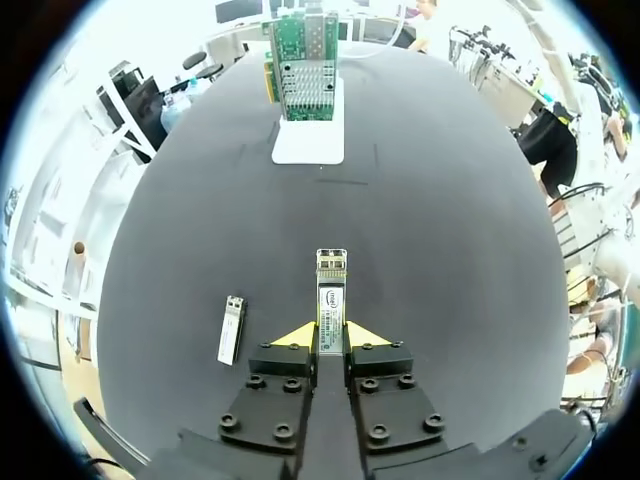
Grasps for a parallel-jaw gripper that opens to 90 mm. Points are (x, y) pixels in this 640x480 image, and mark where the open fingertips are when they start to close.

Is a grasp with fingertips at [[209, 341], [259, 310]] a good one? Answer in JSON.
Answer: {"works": false, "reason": "slips"}

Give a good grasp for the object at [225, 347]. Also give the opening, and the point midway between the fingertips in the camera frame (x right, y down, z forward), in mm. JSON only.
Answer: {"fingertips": [[206, 314], [263, 339]], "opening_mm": 56, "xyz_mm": [-80, 68, 151]}

